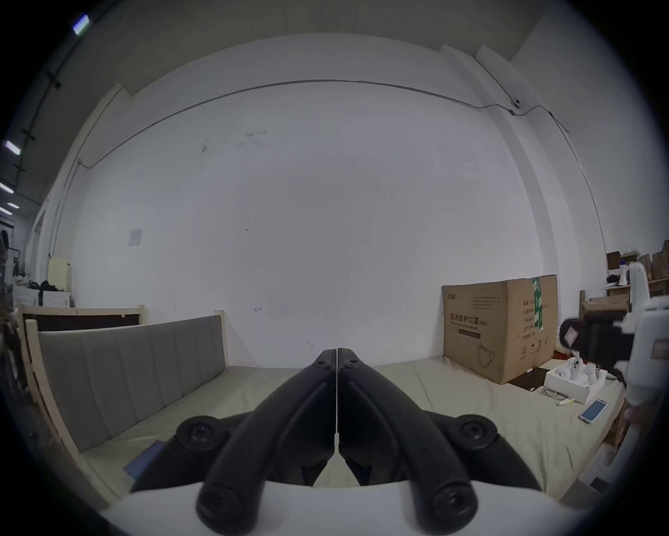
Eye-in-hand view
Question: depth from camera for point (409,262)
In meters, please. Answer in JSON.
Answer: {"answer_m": 1.275}

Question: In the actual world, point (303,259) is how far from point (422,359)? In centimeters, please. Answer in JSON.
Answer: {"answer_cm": 104.1}

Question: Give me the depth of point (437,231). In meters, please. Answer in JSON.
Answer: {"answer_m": 1.305}

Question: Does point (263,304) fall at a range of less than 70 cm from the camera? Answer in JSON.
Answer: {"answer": false}

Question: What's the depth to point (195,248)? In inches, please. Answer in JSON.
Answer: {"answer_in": 49.3}

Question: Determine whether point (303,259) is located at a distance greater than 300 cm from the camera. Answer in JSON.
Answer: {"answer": false}

